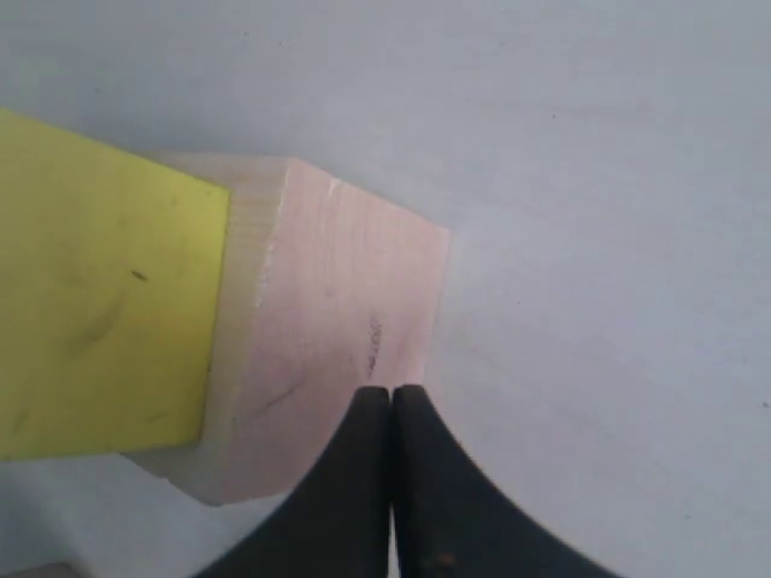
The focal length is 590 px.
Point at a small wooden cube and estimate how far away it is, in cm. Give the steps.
Pixel: (333, 270)
Endpoints: (279, 492), (303, 163)
Apparent size = √((303 − 279)² + (492 − 163)²) = 330 px
Actual size ≈ 7.9 cm
Distance = focal length × actual size ÷ apparent size = 590 × 7.9 ÷ 330 = 14.1 cm
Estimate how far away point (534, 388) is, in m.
0.17
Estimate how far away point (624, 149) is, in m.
0.17
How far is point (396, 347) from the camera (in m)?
0.18
